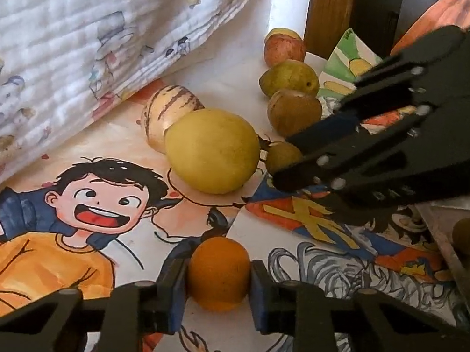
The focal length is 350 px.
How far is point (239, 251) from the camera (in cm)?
14.1
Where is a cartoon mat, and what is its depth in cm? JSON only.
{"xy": [36, 235], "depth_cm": 17.7}
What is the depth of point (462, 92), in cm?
12.5
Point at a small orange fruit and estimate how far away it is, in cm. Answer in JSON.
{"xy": [218, 271], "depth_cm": 13.4}
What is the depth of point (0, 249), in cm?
16.2
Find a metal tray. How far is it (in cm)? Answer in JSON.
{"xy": [462, 268], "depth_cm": 17.4}
